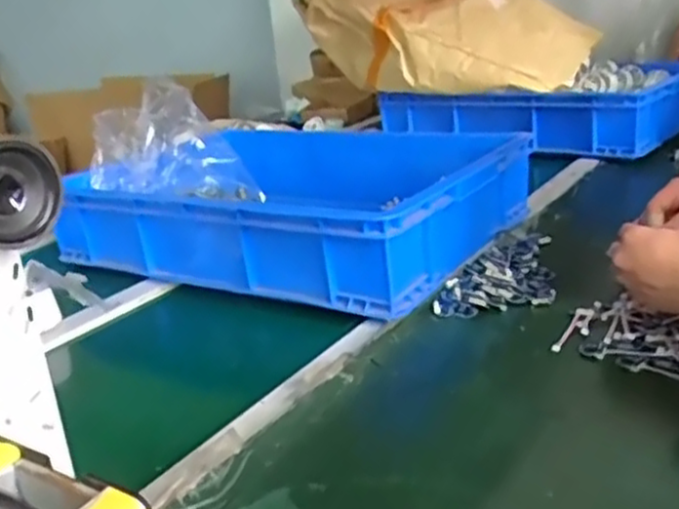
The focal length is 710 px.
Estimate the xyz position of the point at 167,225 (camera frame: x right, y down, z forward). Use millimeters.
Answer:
(-218, -36, 895)

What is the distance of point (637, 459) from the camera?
1.752 feet

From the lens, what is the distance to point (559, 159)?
1313 millimetres

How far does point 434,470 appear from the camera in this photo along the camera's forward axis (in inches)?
20.26

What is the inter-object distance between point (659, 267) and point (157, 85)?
0.752 meters

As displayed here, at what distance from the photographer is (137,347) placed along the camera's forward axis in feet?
3.167

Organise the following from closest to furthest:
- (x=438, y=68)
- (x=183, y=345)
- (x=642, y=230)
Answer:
1. (x=642, y=230)
2. (x=183, y=345)
3. (x=438, y=68)

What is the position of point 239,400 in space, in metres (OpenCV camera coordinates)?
(-0.135, 0.196, 0.954)

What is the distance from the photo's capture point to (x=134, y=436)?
3.367 feet

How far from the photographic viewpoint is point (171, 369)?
96.7 centimetres

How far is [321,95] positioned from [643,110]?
3.437ft

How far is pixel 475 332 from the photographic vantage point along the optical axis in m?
0.713

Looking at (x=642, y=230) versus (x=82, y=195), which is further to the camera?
(x=82, y=195)

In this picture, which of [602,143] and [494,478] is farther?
[602,143]

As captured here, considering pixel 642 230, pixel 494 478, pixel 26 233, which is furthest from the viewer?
pixel 642 230

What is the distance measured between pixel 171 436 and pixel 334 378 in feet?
1.548

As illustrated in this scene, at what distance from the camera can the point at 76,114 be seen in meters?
2.251

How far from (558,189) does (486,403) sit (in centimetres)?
56.1

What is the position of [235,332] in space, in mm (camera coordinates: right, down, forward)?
(-131, 99, 896)

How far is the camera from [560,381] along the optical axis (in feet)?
2.106

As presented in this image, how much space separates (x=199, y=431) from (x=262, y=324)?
0.790ft

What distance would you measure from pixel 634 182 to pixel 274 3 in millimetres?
1730

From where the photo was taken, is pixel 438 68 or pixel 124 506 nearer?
pixel 124 506
